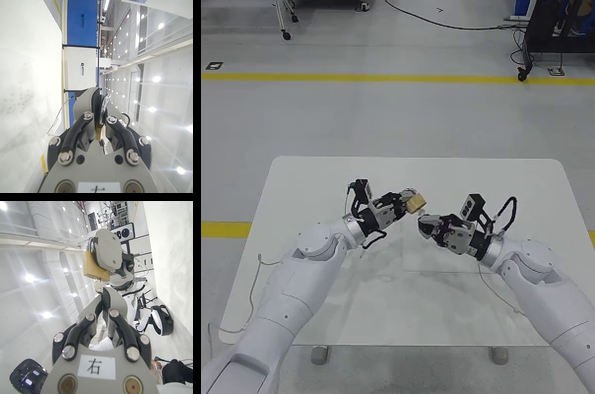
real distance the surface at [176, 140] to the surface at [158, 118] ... 1.74 metres
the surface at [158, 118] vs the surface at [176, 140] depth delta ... 1.31 metres
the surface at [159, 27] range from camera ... 5.23 metres
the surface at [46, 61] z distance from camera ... 0.37 metres
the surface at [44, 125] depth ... 0.39 metres
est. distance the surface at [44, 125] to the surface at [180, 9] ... 4.28 metres
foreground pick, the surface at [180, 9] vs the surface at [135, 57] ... the surface at [180, 9]
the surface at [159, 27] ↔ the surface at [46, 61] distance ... 7.75 metres
